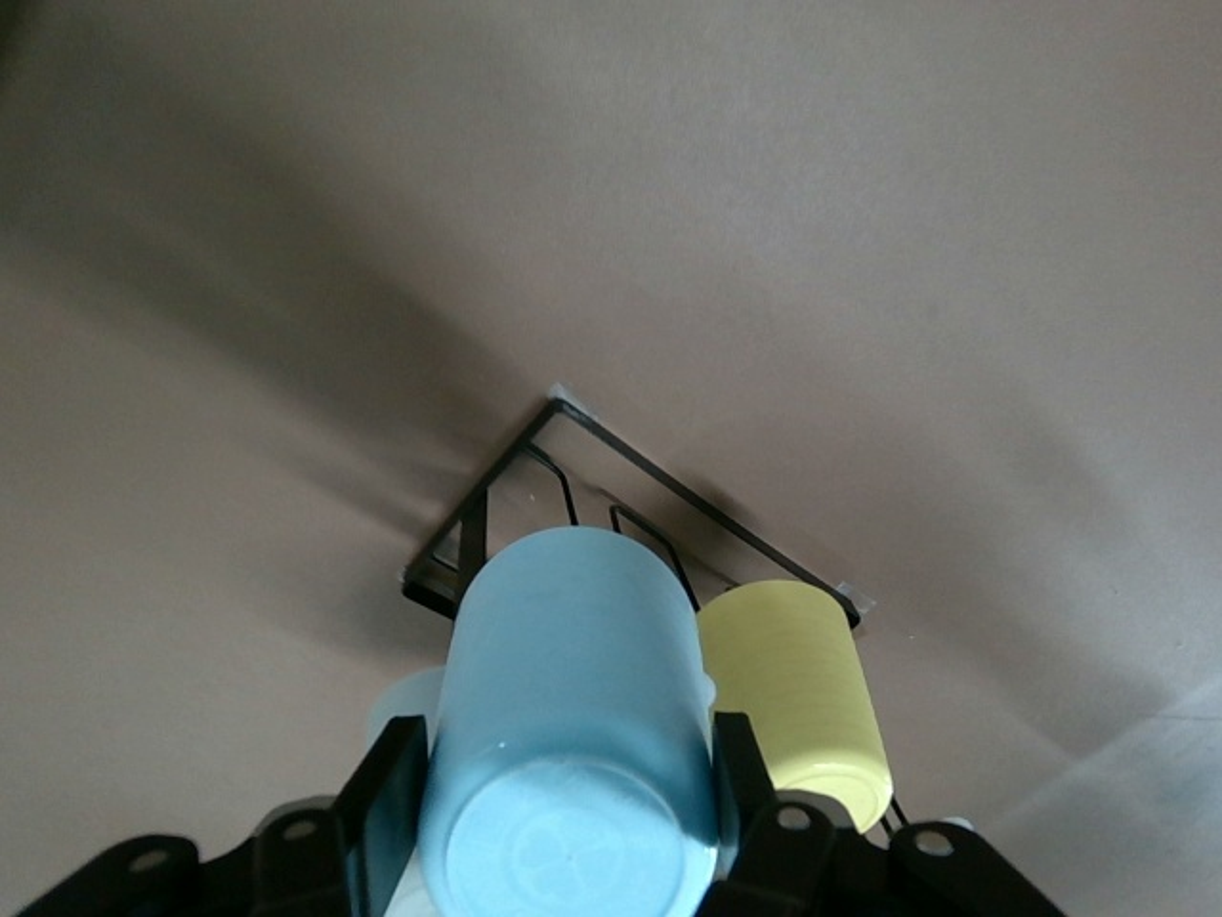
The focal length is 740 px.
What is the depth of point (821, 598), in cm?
31.8
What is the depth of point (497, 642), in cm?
16.3
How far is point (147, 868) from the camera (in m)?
0.101
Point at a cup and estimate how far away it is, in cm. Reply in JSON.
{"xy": [569, 772], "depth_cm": 13.0}
